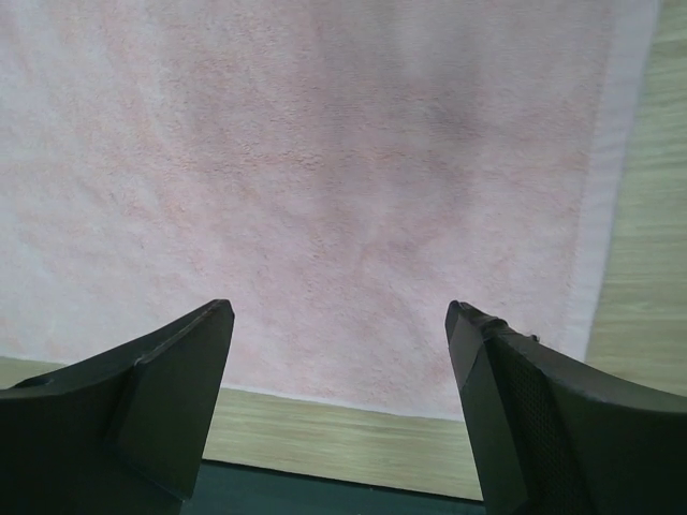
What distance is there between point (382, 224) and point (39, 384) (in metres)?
0.18

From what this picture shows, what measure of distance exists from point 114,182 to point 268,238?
11.1cm

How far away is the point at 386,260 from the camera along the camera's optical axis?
9.51 inches

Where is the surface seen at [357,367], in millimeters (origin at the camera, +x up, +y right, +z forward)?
(-75, 9, 285)

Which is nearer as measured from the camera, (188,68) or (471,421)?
(471,421)

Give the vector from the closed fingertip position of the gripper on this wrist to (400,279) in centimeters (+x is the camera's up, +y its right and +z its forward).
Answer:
(0.5, 3.5, 9.6)

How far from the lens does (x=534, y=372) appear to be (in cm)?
8.2

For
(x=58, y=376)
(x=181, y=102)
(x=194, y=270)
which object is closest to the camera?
(x=58, y=376)

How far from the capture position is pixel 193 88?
22.8 centimetres

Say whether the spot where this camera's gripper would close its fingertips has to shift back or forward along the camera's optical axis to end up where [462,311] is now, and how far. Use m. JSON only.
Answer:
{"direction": "back", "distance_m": 0.021}

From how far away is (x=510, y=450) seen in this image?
0.297 ft

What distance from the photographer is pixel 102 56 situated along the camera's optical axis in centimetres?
23.4

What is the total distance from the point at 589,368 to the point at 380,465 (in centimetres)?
27.6

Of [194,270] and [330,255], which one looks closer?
[330,255]

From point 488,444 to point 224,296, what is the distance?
0.727 feet

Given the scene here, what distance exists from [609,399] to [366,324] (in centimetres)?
20.8

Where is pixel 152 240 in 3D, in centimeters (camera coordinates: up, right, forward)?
(1.1, -13.1, 28.6)

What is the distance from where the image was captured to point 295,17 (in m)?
0.20

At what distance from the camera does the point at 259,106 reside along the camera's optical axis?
22.2 centimetres

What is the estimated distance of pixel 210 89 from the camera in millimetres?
225

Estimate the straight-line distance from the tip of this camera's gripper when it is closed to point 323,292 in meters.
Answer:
0.12

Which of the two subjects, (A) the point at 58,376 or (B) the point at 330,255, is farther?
(B) the point at 330,255

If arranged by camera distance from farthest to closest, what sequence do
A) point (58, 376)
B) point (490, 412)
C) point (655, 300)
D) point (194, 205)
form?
point (194, 205) > point (655, 300) > point (490, 412) > point (58, 376)

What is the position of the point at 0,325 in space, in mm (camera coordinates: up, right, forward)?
(-64, -320, 387)

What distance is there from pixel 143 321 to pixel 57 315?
0.304 feet

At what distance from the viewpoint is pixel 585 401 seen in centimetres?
6.2

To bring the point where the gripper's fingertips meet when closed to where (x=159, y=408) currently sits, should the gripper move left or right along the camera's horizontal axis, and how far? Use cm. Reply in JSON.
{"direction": "left", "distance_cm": 3.7}
